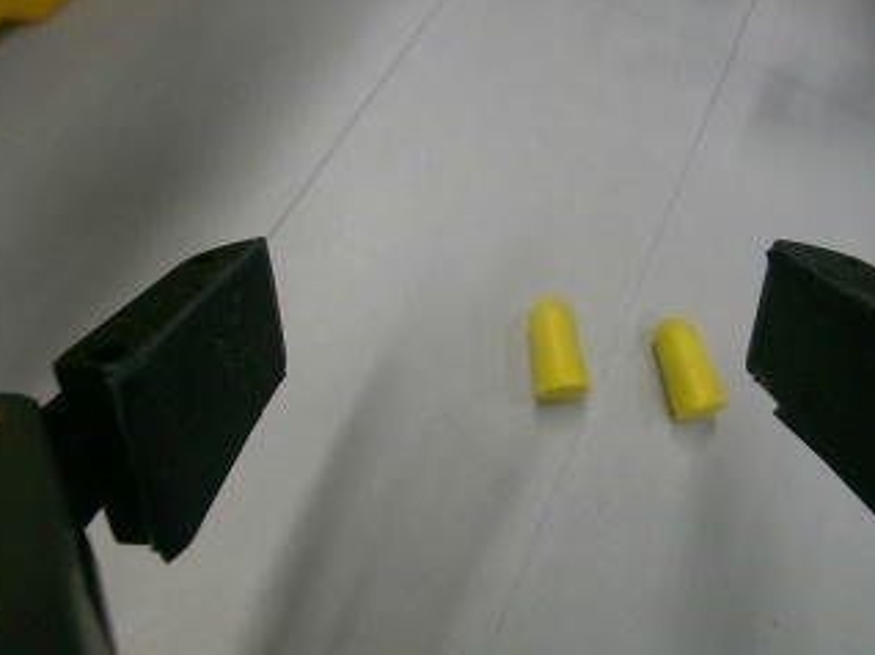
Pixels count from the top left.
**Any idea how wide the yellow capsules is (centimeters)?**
1.1 cm.

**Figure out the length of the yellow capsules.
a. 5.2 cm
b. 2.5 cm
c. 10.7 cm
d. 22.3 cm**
b. 2.5 cm

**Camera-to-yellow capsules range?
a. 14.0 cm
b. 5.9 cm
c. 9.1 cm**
a. 14.0 cm

